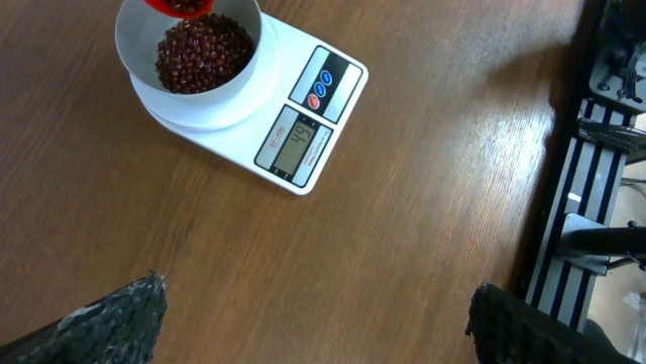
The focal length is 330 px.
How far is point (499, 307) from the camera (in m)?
0.09
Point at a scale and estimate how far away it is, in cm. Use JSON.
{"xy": [273, 129], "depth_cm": 32.2}
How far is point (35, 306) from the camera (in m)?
0.31
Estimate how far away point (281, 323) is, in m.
0.31
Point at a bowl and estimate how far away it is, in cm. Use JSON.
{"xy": [142, 26], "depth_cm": 28.8}
